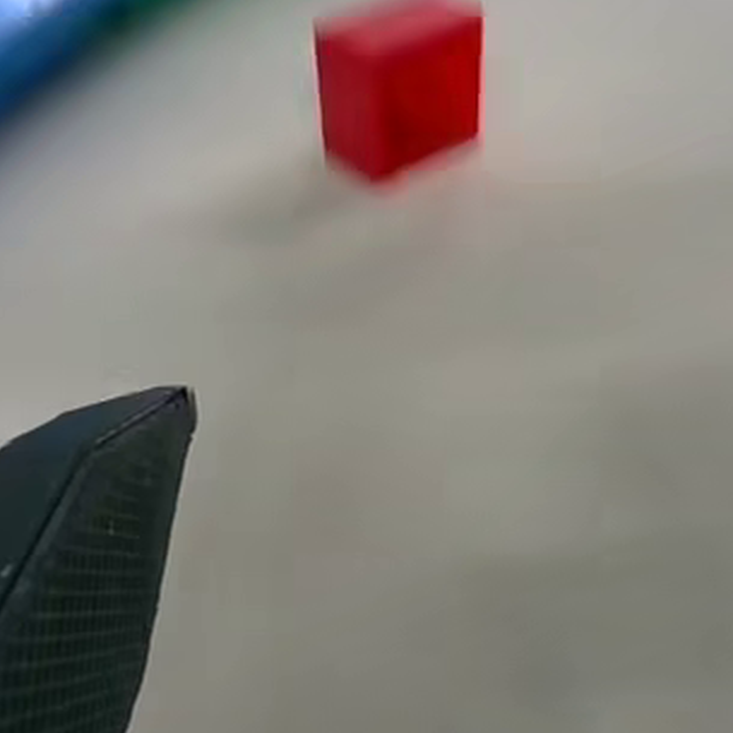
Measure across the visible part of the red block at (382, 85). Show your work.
Actual size ≈ 3.4 cm
Edge pixels: (320, 85), (479, 85)
Size in the image = 479 - 320 = 159 px
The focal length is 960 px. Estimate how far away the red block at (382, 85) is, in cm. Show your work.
Distance = focal length · actual size / size in the image = 960 · 3.4 / 159 = 20.5 cm
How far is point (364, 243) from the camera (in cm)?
19.6
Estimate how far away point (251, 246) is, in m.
0.196
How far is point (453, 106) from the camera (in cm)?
20.9
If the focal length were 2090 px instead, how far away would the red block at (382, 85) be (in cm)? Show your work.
Distance = focal length · actual size / size in the image = 2090 · 3.4 / 159 = 44.7 cm
